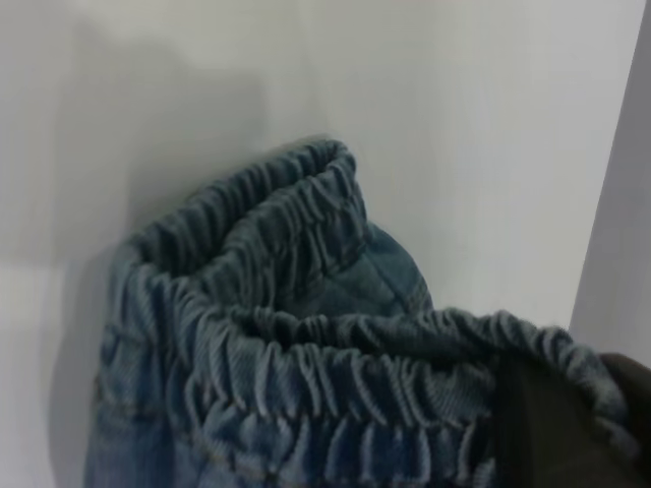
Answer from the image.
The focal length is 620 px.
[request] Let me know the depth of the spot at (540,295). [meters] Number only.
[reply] 0.428
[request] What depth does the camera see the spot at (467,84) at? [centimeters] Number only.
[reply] 31.3
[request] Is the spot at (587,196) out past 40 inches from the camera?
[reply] No
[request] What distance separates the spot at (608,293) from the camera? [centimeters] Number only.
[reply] 51.7
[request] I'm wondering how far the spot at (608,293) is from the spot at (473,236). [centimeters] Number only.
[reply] 22.2
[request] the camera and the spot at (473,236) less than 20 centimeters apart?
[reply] No
